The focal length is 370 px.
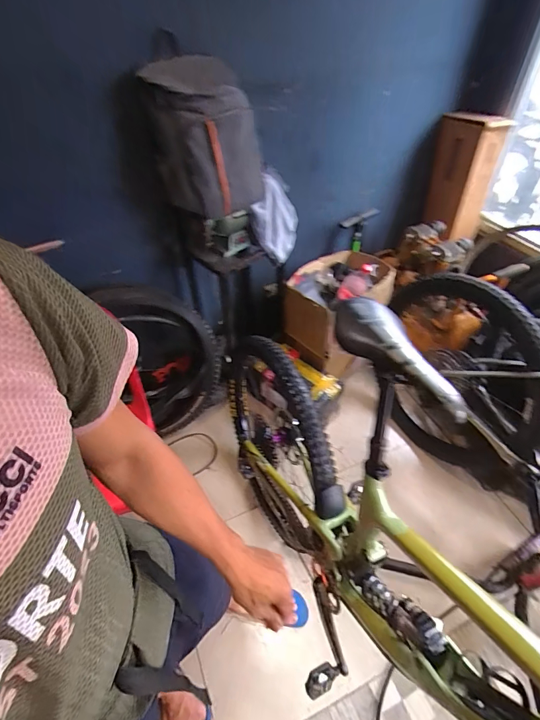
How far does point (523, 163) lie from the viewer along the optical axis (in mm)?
2078

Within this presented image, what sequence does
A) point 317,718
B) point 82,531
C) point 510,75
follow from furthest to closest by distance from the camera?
point 510,75, point 317,718, point 82,531

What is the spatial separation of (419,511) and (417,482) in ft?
0.371

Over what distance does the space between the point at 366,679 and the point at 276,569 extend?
2.783 feet

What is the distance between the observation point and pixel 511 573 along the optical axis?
1.190 meters

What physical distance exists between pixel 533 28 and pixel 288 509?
172.0 cm

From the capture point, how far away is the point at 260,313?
174.4cm

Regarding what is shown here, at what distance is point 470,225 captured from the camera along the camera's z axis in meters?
1.702

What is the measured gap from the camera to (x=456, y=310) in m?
1.526

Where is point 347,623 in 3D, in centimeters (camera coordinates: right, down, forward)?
(24.5, 82.8, 117.9)

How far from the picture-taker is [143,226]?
1360mm

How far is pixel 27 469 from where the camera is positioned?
8.53 inches

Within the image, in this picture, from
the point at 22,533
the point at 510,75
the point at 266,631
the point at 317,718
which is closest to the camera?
the point at 22,533

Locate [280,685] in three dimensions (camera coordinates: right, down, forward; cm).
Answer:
(2.9, 93.5, 107.5)

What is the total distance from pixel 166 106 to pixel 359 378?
1.230 metres

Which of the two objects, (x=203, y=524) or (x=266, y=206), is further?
(x=266, y=206)

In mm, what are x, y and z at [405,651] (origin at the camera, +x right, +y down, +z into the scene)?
(265, 568, 730)

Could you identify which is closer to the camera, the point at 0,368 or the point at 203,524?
the point at 0,368

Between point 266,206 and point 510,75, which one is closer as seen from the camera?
point 266,206

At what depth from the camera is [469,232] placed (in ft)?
5.682

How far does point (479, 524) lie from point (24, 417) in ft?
5.119

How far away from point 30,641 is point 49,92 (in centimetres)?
138.4

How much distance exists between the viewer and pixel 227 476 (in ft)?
4.871
